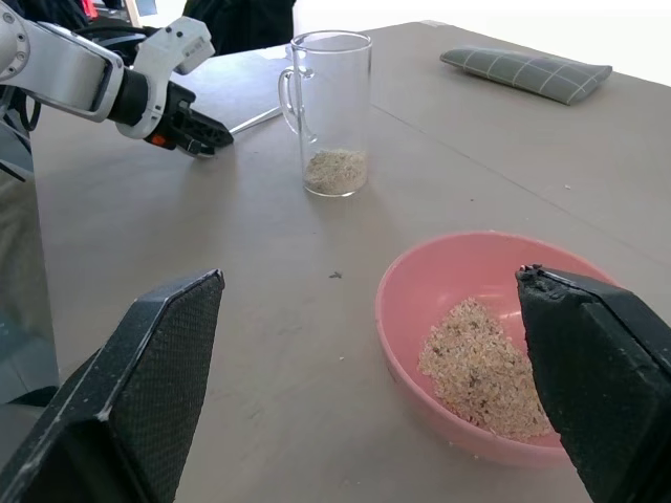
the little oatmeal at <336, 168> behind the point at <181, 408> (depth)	308 mm
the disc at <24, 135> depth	not visible
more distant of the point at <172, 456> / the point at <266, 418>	the point at <266, 418>
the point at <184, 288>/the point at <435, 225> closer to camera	the point at <184, 288>
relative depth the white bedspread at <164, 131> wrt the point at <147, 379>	not visible
